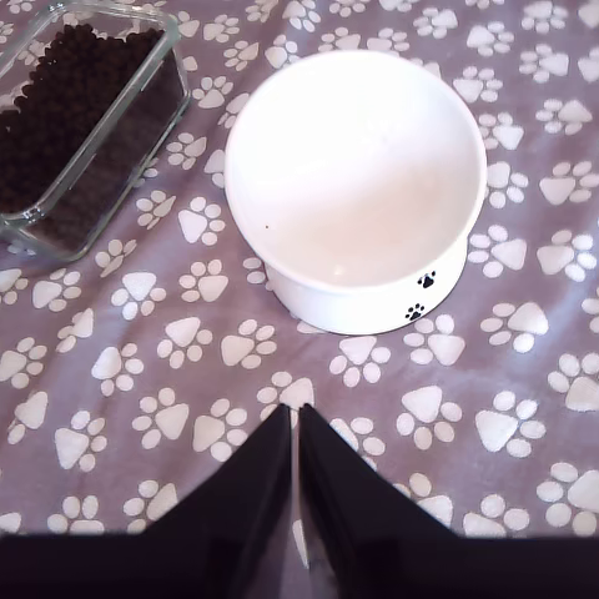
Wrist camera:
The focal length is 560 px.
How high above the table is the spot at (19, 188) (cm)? about 4.1cm
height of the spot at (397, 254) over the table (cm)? about 4.0cm
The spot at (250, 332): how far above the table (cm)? about 0.0cm
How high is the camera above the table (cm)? about 29.2cm
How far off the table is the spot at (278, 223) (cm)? about 4.6cm
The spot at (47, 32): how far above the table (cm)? about 4.9cm
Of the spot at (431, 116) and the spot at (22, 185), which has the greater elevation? the spot at (431, 116)
